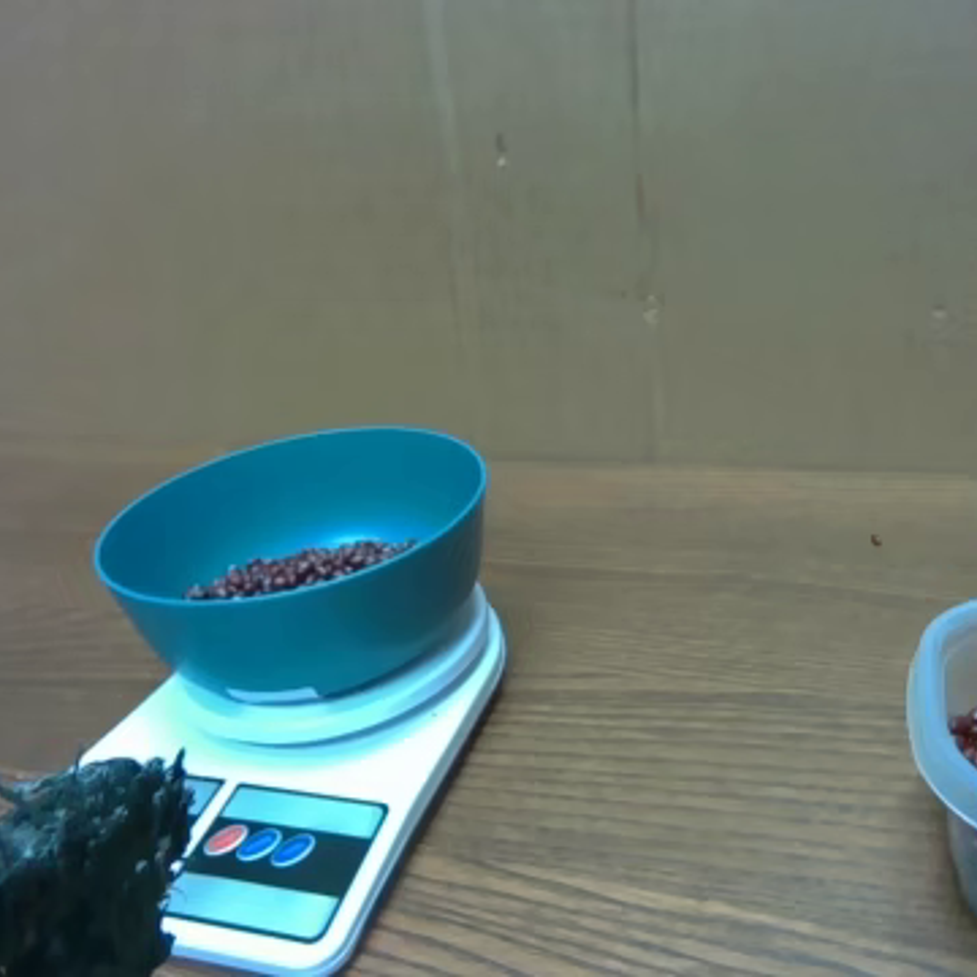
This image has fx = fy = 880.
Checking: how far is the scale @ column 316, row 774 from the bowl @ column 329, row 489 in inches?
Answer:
7 inches
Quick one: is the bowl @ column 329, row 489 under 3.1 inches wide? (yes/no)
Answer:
no
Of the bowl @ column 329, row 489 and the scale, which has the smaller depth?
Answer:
the scale
